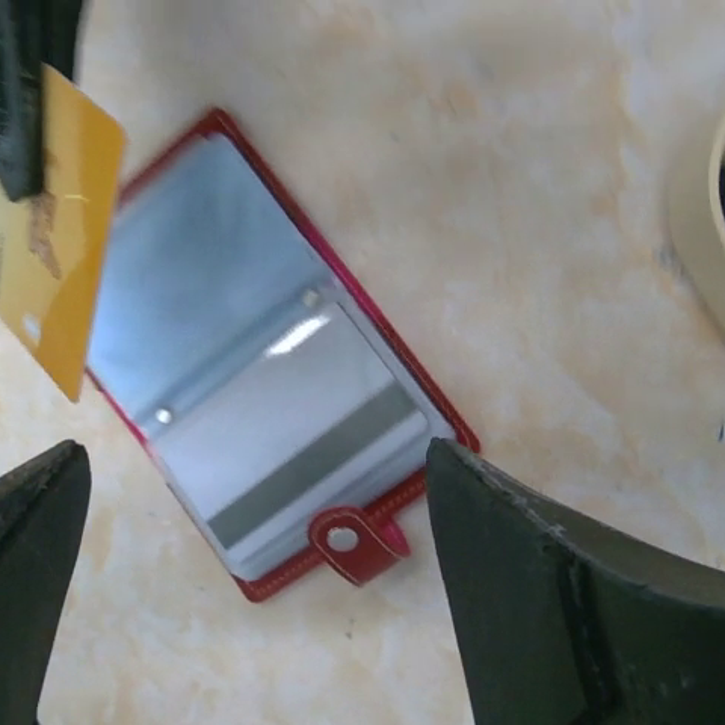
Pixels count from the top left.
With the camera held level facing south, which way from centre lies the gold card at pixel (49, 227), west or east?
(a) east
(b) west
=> a
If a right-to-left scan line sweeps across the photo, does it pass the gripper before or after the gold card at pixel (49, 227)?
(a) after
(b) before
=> b
